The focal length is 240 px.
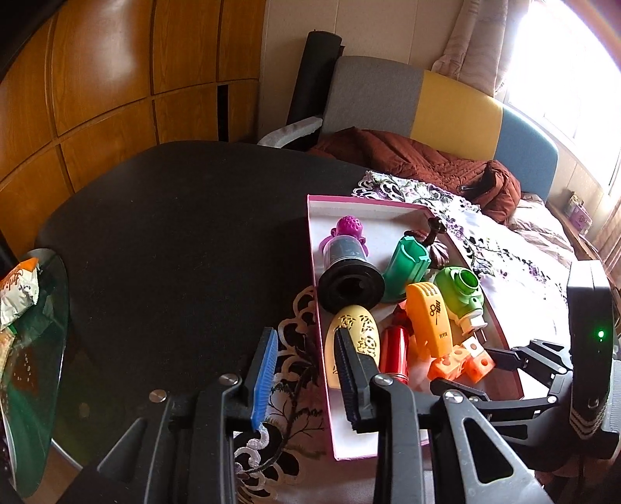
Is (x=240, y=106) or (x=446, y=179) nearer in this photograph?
(x=446, y=179)

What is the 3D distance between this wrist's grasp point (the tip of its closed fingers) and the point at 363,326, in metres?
0.067

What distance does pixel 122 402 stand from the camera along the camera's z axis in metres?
0.137

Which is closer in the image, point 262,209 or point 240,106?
point 262,209

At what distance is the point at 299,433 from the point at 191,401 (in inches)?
4.37

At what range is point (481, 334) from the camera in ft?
0.608

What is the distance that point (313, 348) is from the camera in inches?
7.62

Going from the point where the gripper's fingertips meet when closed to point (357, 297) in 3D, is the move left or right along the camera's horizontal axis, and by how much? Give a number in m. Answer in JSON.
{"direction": "right", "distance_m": 0.046}

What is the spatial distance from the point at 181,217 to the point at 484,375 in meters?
0.411

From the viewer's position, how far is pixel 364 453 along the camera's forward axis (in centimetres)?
13.3

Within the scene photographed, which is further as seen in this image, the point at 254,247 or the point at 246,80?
the point at 246,80

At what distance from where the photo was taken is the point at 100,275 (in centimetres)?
22.6

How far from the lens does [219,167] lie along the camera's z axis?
43.5 cm

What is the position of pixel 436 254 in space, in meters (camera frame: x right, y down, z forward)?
(0.146, -0.018, 0.238)

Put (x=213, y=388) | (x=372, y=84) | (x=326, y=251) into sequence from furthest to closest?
1. (x=372, y=84)
2. (x=326, y=251)
3. (x=213, y=388)

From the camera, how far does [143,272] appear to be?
0.236 meters

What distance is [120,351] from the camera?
6.65 inches

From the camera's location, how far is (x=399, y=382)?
73 mm

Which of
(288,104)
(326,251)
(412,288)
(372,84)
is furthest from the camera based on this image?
(288,104)

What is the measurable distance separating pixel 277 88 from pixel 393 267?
4.628ft

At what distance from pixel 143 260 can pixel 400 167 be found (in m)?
0.667

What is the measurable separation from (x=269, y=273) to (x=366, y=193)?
244mm

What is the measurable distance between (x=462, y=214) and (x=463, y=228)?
0.063m

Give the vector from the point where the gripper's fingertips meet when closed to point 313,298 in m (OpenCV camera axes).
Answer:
(0.008, -0.008, 0.101)

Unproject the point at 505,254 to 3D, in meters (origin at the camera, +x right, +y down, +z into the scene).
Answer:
(0.375, -0.031, 0.328)

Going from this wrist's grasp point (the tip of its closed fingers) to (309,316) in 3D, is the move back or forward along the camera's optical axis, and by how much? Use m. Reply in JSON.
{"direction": "forward", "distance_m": 0.086}

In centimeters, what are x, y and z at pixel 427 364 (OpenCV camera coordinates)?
(11.2, 8.6, 18.6)
